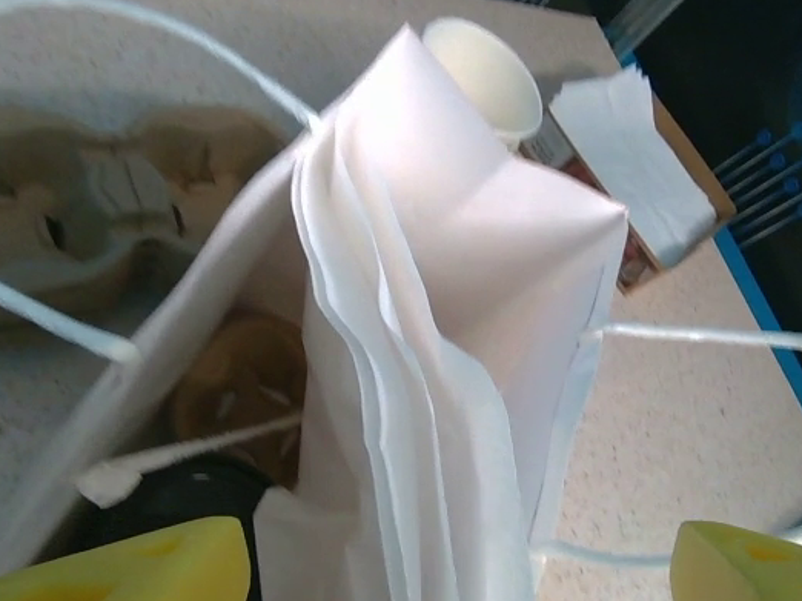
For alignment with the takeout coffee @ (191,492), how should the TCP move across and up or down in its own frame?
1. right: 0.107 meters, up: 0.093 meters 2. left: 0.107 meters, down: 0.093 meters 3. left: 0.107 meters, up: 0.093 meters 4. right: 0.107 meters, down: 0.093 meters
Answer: 2. left: 0.107 meters, down: 0.093 meters
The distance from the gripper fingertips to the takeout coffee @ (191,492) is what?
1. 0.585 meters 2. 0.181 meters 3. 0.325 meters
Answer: 2. 0.181 meters
